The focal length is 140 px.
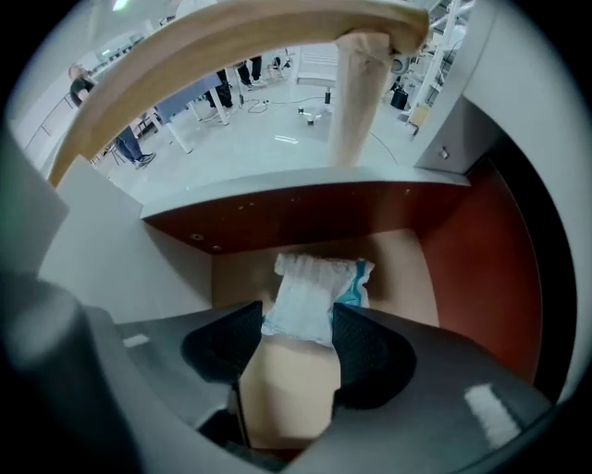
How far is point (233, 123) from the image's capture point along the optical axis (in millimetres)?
1043

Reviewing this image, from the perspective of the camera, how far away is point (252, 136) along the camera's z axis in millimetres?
926

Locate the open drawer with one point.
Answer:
(468, 265)

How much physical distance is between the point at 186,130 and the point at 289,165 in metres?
1.467

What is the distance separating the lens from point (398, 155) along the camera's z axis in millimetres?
853

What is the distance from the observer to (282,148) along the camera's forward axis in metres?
0.853

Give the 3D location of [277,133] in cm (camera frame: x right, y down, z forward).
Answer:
(-16.8, -77.5, 92.4)

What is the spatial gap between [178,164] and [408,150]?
1924 mm

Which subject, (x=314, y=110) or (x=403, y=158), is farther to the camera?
(x=314, y=110)

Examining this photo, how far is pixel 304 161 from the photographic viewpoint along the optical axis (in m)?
0.804

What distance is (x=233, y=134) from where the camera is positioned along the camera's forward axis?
3.148 ft

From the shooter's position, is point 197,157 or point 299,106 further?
point 299,106

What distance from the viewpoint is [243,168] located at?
0.797 metres

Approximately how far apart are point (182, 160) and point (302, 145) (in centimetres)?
100.0

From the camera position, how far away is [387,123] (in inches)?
40.76

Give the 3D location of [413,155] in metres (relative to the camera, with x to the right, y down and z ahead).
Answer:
(0.914, -0.637, 0.847)

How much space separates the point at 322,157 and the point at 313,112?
26.19 inches

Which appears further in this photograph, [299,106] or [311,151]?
[299,106]
